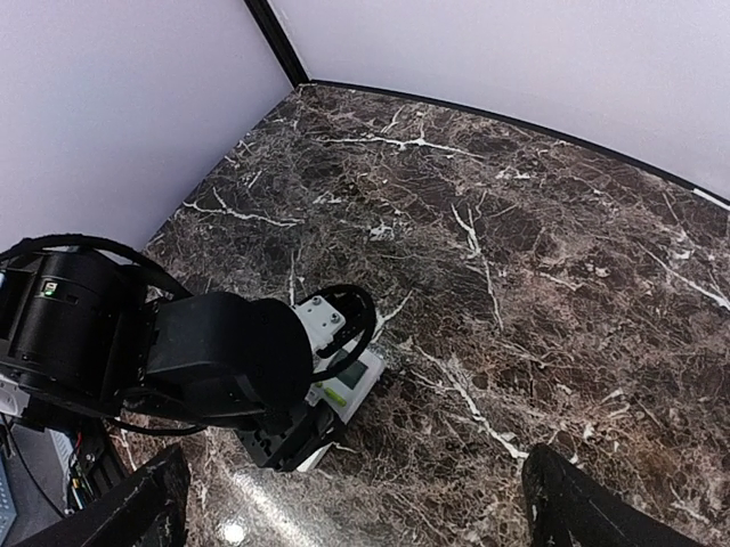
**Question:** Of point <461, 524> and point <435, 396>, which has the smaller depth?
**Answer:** Point <461, 524>.

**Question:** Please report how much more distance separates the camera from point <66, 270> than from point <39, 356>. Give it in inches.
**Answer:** ~1.0 inches.

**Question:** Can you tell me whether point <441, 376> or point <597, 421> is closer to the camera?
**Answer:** Point <597, 421>.

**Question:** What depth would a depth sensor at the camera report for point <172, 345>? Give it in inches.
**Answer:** ~6.5 inches.

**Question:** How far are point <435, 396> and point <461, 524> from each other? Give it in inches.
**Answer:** ~5.0 inches.

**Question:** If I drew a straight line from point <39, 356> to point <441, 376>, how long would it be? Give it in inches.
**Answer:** ~12.9 inches.

